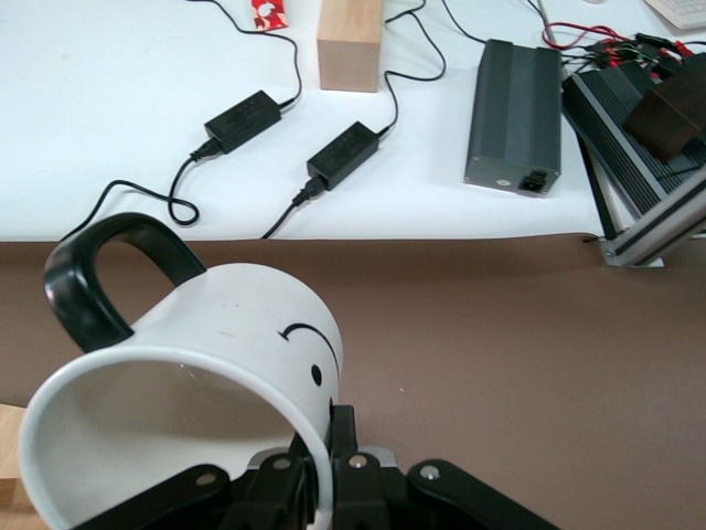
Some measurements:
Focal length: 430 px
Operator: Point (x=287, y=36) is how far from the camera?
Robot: 739 mm.
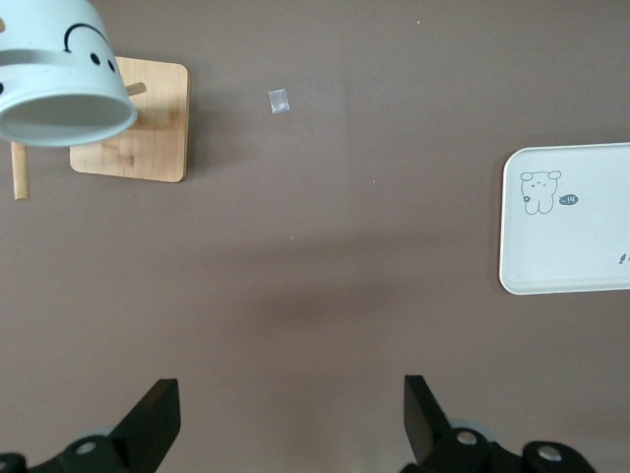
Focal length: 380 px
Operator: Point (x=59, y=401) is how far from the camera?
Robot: 617 mm.
